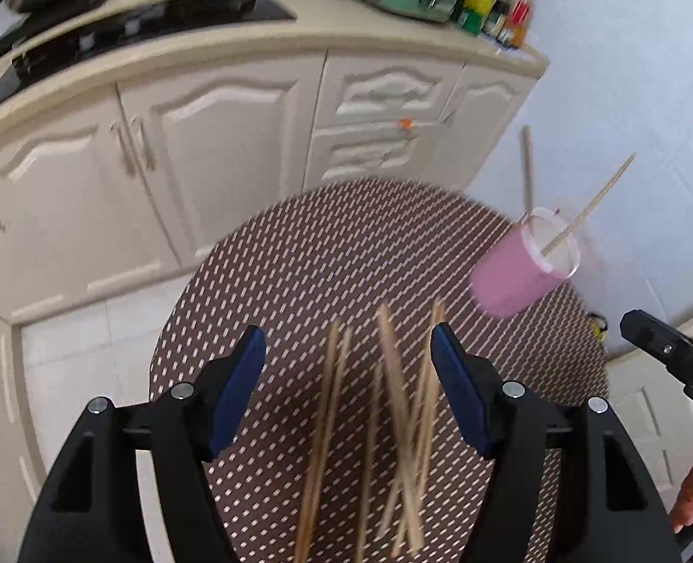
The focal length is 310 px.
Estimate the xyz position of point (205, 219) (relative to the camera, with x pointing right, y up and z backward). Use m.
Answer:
(-0.380, 0.160, -0.767)

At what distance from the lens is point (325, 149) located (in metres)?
0.74

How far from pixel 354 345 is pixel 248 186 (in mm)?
592

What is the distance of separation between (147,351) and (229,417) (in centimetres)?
98.8

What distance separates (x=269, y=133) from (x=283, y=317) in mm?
495

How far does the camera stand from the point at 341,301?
30.5cm

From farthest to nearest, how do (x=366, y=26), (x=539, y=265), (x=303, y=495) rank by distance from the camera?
1. (x=366, y=26)
2. (x=539, y=265)
3. (x=303, y=495)

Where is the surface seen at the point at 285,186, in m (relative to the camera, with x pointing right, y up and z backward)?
(-0.164, 0.254, -0.797)

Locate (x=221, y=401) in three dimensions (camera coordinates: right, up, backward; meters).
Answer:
(-0.033, -0.033, -0.076)

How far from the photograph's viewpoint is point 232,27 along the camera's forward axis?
15.35 inches

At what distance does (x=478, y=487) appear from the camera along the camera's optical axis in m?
0.24

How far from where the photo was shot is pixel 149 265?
81.3 cm

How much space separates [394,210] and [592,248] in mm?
914

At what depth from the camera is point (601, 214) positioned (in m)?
0.76

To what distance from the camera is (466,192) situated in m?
1.31

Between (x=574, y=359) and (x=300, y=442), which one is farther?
(x=574, y=359)

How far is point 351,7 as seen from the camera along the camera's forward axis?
551 mm

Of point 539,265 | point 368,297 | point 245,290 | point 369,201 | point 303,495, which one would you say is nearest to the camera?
point 303,495

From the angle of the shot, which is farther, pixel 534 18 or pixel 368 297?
pixel 534 18

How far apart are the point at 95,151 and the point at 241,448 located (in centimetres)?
58.3

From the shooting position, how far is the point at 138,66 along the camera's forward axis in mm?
328

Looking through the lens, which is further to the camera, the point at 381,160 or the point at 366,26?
the point at 381,160

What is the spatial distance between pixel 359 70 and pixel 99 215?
68.3 cm
